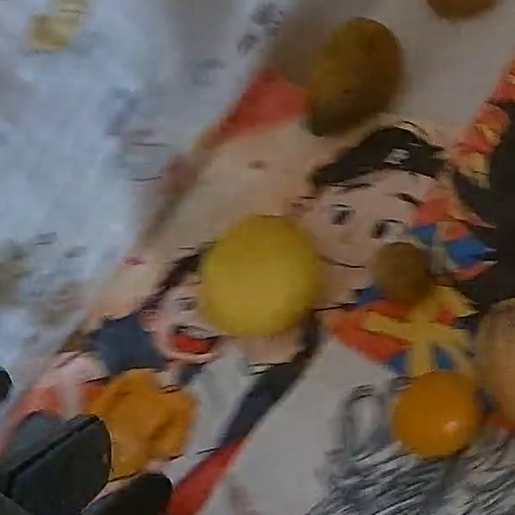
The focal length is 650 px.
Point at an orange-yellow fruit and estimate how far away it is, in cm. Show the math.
Location: (438, 421)
Edge pixels: (392, 424), (478, 405)
Size in the image = √((478 − 392)² + (424 − 405)²) = 88 px
Real size ≈ 3.3 cm
Depth = focal length × real size / size in the image = 650 × 3.3 / 88 = 24.4 cm
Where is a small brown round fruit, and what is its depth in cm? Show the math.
Location: (404, 277)
Edge pixels: (395, 242), (409, 305)
Size in the image = √((409 − 395)² + (305 − 242)²) = 65 px
Real size ≈ 2.9 cm
Depth = focal length × real size / size in the image = 650 × 2.9 / 65 = 29.0 cm
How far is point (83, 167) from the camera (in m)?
0.31
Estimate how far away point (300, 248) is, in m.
0.30
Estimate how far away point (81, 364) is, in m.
0.36
